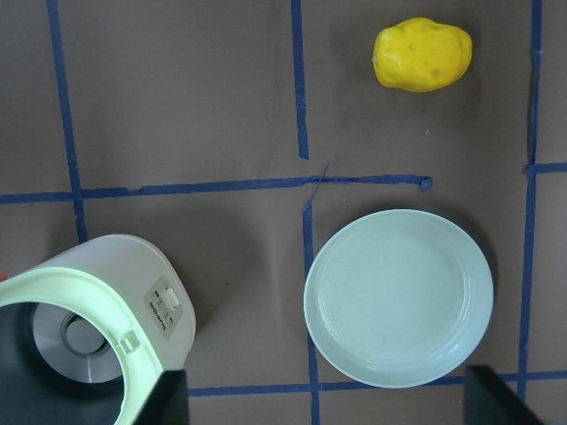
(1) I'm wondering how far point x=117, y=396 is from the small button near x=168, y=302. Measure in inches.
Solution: 4.4
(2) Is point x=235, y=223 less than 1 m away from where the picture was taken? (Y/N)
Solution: Y
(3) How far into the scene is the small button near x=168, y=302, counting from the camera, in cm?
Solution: 42.4
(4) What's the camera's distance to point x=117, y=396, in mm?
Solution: 447
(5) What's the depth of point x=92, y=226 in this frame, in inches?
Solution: 19.6
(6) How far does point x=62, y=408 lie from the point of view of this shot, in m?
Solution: 0.438
